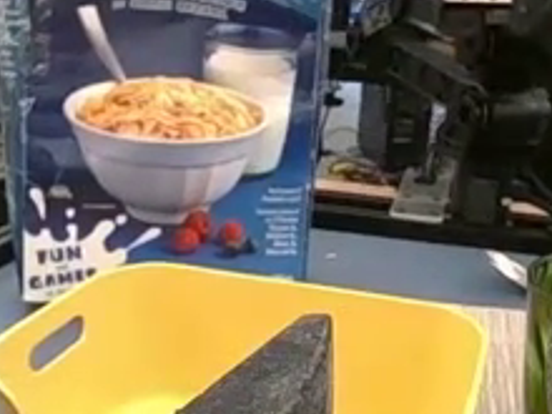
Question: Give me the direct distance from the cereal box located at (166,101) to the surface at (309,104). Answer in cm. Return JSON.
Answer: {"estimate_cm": 9.9}

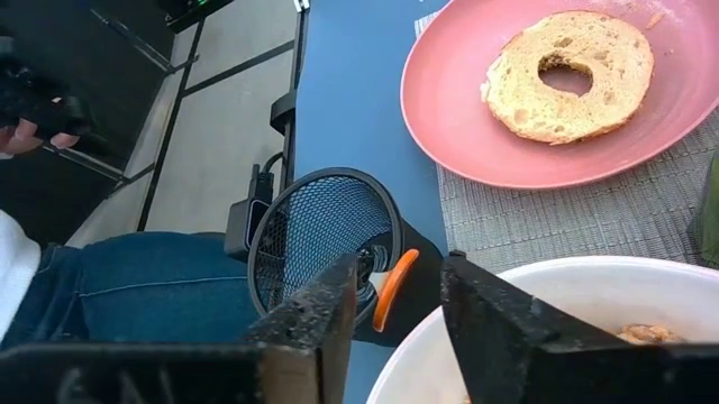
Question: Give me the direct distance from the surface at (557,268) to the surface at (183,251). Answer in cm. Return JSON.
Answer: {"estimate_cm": 52.4}

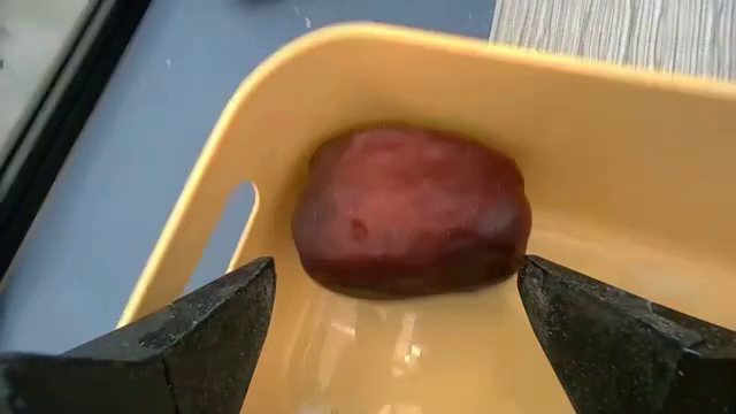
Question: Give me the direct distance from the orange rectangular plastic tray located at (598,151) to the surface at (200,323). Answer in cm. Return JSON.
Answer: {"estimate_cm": 11.2}

